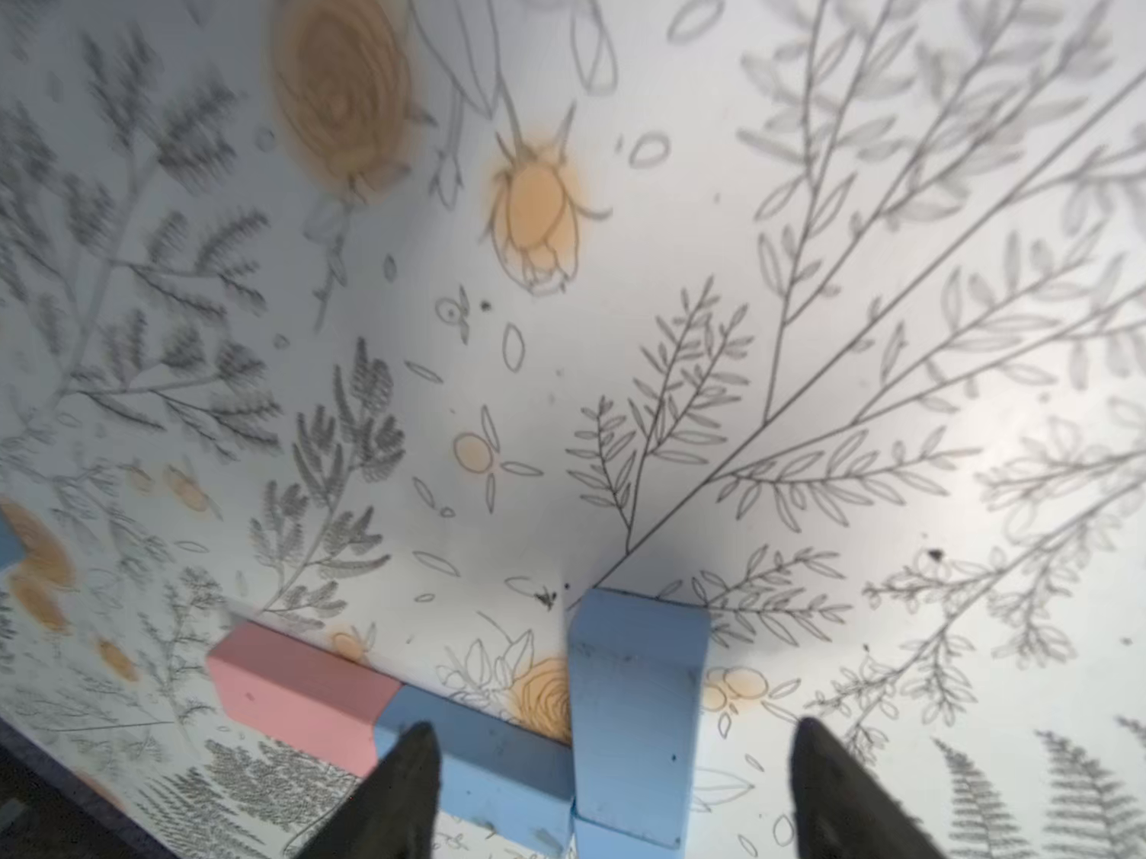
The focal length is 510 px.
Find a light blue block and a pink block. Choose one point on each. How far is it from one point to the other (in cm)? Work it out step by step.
Light blue block: at (506, 770), depth ≈ 14.0 cm
Pink block: at (308, 697), depth ≈ 15.0 cm
Gap in the image plane ≈ 6.1 cm
Depth gap = 15.0 - 14.0 = 1.0 cm
Total distance = √(gap in the image plane² + depth gap²) = √(6.1² + 1.0²) = 6.2 cm
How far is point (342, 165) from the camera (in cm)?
9.2
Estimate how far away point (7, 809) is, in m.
0.332
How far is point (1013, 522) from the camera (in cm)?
8.4
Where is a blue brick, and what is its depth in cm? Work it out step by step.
Location: (638, 640)
Edge pixels: (571, 711), (696, 725)
Size in the image = √((696 - 571)² + (725 - 711)²) = 126 px
True size ≈ 2.8 cm
Distance = focal length · true size / size in the image = 510 · 2.8 / 126 = 11.3 cm
